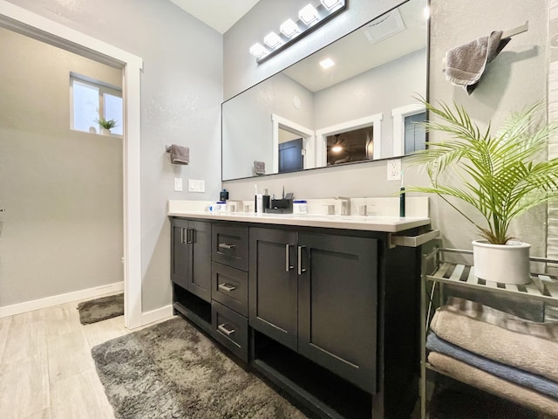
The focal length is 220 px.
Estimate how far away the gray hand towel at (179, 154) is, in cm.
190.9
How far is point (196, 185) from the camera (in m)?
2.113
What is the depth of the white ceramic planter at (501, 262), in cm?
72.6
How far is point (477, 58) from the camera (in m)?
0.964
